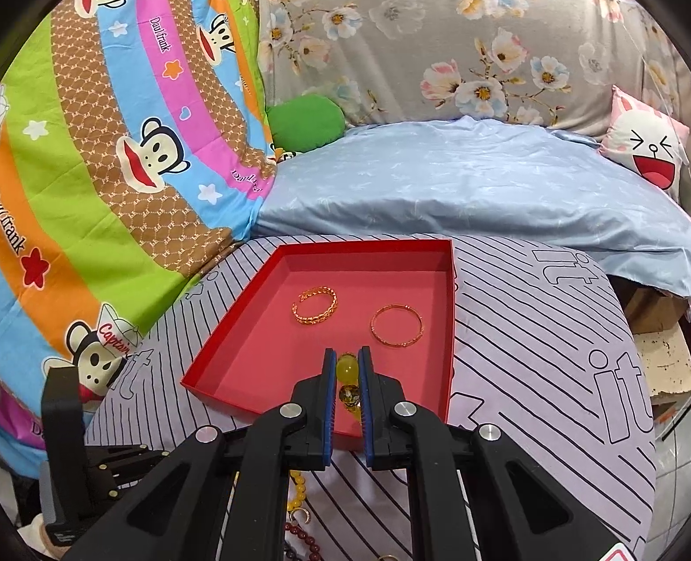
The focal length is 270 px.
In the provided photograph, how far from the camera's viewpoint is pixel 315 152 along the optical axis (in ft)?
3.103

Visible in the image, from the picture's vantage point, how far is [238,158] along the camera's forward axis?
68.3 centimetres

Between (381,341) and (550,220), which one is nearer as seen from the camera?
(381,341)

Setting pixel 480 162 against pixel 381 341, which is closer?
pixel 381 341

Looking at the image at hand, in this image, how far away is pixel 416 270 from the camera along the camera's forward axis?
346 millimetres

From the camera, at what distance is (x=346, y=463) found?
18.4 cm

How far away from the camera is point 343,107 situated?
106.3 centimetres

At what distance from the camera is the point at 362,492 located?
0.161 m

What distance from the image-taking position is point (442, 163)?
1.921 ft

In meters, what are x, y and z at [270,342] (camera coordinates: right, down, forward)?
(-0.088, 0.072, 0.307)

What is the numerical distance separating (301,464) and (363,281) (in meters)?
0.302

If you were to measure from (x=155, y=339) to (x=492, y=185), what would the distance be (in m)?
0.658

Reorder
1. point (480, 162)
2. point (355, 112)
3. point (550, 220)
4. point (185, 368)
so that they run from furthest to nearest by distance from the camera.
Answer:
point (355, 112)
point (480, 162)
point (550, 220)
point (185, 368)

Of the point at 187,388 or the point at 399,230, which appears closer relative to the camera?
the point at 187,388

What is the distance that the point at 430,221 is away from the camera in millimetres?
455

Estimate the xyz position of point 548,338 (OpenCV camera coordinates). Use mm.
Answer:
(207, 57, 218)

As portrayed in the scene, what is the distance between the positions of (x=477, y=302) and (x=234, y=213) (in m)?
0.524

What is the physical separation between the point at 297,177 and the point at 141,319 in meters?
0.527

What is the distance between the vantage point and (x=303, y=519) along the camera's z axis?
149 mm

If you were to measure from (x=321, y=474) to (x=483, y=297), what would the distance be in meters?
0.248

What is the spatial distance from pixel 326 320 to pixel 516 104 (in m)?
1.152

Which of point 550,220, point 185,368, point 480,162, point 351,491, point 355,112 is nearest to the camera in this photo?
point 351,491

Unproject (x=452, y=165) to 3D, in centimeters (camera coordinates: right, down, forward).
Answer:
(25.0, -27.3, 56.7)
